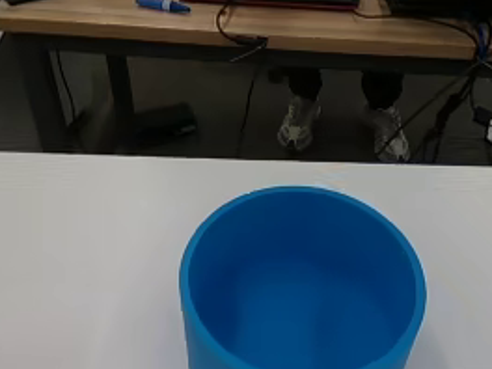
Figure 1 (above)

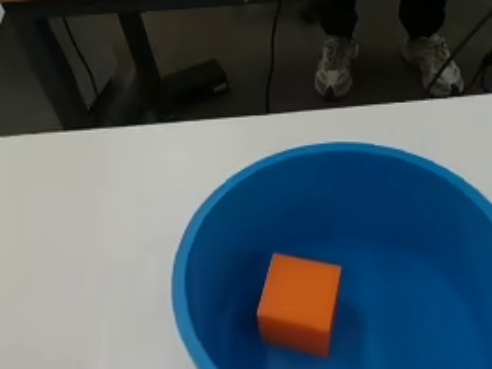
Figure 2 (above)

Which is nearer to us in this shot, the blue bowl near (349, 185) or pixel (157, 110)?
the blue bowl near (349, 185)

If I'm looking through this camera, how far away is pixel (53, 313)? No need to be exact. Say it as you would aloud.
sixteen inches

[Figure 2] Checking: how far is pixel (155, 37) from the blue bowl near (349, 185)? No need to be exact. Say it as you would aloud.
eighty-one inches

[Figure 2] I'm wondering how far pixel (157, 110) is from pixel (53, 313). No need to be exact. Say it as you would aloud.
fifty-nine inches

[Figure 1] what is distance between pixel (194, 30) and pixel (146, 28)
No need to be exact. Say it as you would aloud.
four inches

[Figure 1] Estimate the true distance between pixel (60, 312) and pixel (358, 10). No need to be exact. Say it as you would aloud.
thirty-five inches

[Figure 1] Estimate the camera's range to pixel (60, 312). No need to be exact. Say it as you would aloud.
nineteen inches

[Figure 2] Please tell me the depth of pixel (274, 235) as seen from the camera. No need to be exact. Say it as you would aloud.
fourteen inches

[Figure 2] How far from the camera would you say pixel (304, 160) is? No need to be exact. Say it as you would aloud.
thirteen inches

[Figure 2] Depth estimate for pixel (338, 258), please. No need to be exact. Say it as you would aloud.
fifteen inches

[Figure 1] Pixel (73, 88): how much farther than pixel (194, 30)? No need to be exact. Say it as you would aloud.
thirty-five inches

